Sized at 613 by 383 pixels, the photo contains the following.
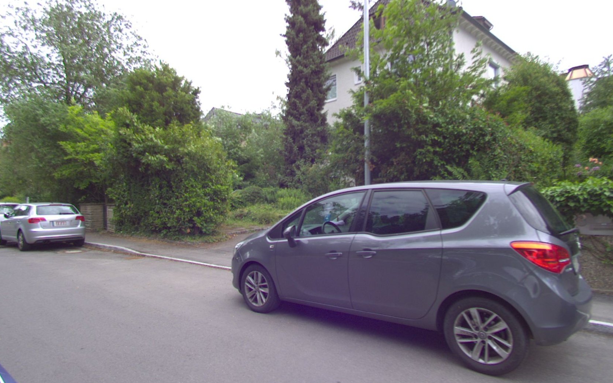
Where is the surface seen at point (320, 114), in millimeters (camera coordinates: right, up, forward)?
(701, 3766, 18623)

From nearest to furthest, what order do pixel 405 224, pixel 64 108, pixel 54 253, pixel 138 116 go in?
pixel 405 224
pixel 54 253
pixel 138 116
pixel 64 108

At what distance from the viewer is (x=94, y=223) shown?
15.3 metres

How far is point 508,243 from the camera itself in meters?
2.97

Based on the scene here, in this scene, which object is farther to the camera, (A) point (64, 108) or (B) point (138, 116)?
(A) point (64, 108)

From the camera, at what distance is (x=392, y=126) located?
23.2 ft

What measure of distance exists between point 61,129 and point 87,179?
7.73 ft

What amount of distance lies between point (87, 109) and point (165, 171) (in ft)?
35.6

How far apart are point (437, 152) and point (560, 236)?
4.36 m

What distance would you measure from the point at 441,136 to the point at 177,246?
804 cm

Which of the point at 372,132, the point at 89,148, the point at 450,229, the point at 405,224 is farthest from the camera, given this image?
the point at 89,148

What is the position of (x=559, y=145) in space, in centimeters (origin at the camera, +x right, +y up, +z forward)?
(614, 110, 930)

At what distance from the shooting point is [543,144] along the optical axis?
844 centimetres

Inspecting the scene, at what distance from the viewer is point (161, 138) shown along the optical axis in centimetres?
1096

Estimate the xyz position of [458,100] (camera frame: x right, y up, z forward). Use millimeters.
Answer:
(3110, 1829, 7730)

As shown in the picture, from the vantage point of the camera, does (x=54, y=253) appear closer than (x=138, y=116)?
Yes

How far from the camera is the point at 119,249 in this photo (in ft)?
34.3

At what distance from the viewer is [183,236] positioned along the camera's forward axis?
37.1 feet

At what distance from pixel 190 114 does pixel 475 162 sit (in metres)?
9.51

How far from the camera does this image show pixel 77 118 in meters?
15.0

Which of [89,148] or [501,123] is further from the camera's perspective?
[89,148]

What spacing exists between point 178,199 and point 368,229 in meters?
8.83

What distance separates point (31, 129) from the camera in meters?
16.2
